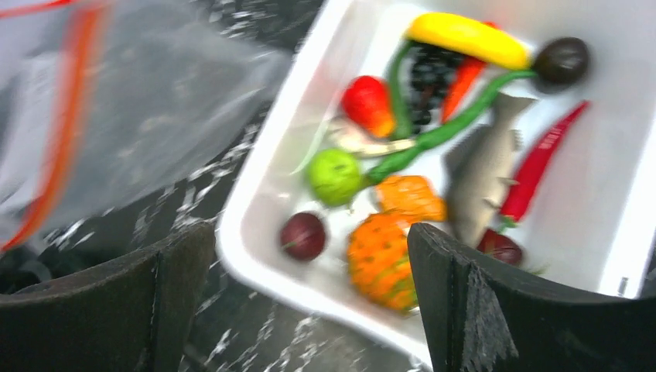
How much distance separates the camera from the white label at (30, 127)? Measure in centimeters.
48.7 cm
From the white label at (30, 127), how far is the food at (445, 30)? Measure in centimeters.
58.9 cm
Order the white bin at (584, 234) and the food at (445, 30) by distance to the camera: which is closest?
the white bin
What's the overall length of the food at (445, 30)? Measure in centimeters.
14.3 cm
